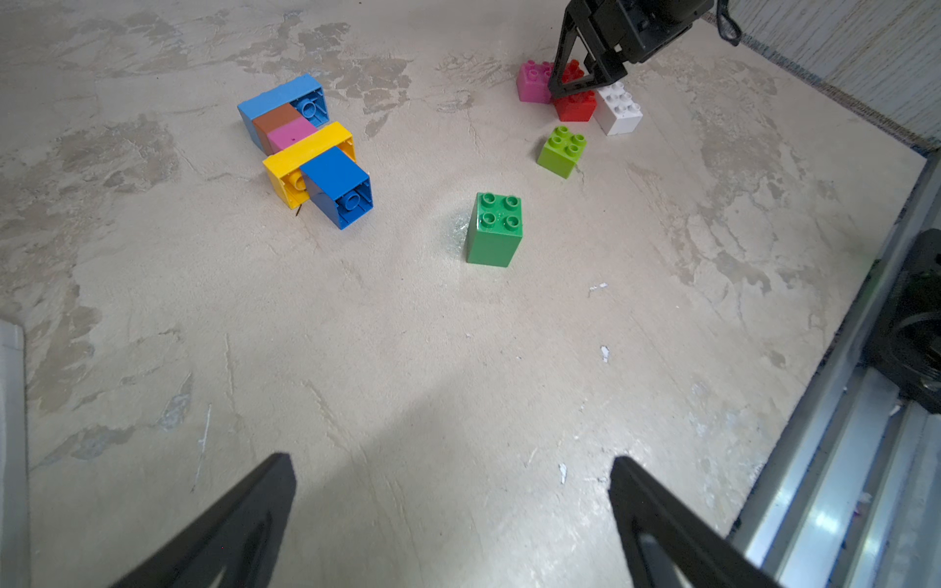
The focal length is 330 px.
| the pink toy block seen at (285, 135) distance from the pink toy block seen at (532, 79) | 23.3 cm |
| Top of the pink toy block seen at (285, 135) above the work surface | 3.1 cm |
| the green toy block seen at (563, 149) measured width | 3.1 cm |
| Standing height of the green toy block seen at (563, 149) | 2.3 cm |
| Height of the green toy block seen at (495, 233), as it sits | 4.0 cm |
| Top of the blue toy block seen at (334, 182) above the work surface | 3.1 cm |
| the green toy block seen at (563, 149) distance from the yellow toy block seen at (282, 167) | 22.1 cm |
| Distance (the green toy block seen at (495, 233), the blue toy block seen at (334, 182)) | 11.3 cm |
